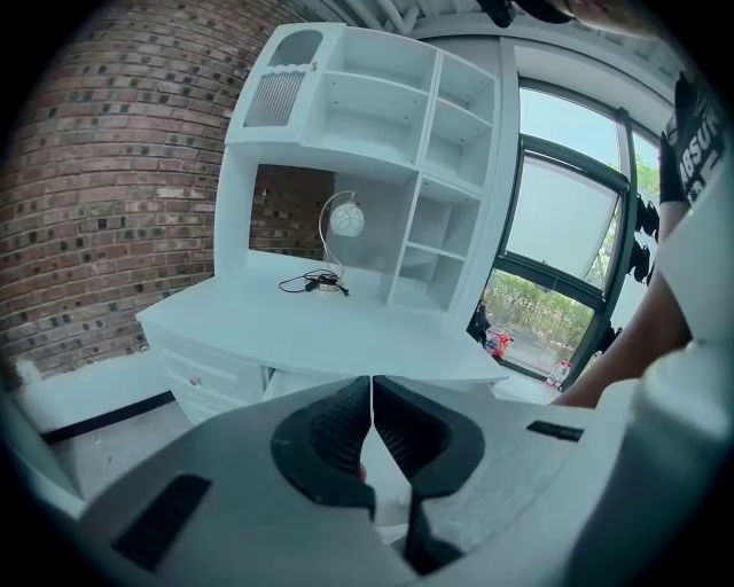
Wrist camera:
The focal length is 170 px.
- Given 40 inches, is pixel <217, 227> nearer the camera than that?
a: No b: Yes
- b
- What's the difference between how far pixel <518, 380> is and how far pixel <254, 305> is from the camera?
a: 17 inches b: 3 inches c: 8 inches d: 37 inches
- a
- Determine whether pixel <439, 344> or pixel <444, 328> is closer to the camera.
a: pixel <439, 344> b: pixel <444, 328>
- a
